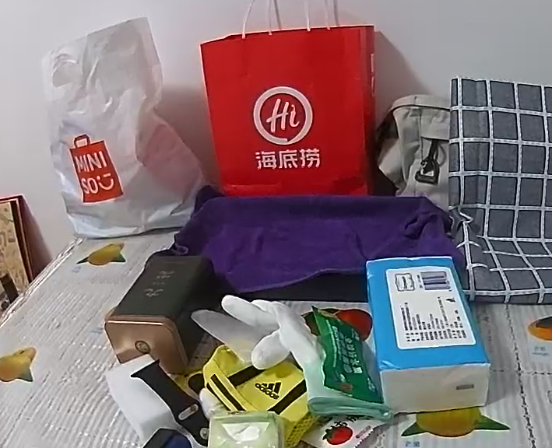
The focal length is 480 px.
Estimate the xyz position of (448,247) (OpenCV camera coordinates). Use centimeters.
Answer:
(20.3, 2.6, 54.0)

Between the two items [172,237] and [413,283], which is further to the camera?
[172,237]

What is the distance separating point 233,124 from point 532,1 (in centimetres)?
48.9

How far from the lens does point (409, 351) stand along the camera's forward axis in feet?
1.165

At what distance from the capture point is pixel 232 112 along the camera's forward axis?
0.691m

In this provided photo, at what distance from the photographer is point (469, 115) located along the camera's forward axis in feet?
1.833

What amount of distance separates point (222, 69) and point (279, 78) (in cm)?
8.7

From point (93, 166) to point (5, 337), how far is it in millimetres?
269

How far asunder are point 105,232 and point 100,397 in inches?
14.47

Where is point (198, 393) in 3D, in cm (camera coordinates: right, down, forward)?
(-7.7, 15.3, 42.5)

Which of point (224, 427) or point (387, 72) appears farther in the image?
point (387, 72)

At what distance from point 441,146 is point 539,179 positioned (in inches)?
5.63

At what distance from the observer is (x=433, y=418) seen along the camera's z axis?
0.356m

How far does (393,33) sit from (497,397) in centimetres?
55.6

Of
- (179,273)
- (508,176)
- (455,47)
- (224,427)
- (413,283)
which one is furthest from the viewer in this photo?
(455,47)

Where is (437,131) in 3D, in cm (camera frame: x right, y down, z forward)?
(21.4, -13.0, 62.4)

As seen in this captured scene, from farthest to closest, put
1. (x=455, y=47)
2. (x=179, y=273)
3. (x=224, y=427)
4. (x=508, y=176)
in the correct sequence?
(x=455, y=47) → (x=508, y=176) → (x=179, y=273) → (x=224, y=427)

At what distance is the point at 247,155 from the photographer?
714mm

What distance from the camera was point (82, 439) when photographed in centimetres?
39.4

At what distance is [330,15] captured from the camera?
2.303 feet

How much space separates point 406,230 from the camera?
1.980 feet

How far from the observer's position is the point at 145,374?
0.400 m
